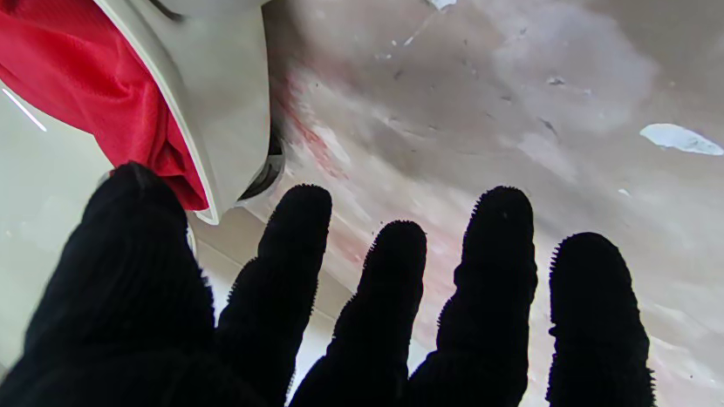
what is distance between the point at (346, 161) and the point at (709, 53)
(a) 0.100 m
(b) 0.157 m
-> b
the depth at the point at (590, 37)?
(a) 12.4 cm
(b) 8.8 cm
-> a
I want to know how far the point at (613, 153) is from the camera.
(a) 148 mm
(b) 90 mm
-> a
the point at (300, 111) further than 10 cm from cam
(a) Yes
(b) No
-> a
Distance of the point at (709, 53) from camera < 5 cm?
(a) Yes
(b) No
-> b
